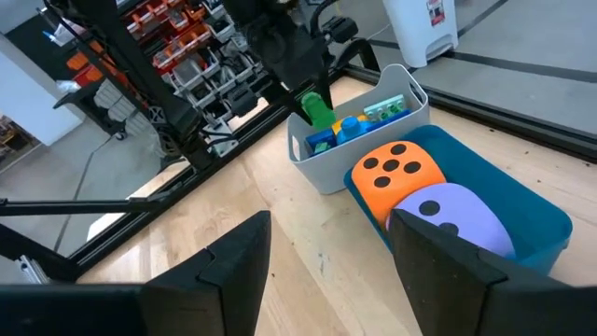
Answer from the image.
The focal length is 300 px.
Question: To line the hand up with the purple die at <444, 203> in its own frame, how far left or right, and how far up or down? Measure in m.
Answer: It's 0.114 metres right and 0.063 metres down.

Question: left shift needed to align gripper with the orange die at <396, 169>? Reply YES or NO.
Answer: NO

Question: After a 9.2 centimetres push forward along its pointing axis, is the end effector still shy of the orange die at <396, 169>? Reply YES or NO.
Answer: YES

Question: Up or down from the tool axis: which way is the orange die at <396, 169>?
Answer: It's down in the gripper's frame.

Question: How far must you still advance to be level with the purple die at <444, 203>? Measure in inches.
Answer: The purple die at <444, 203> is 5.3 inches ahead.

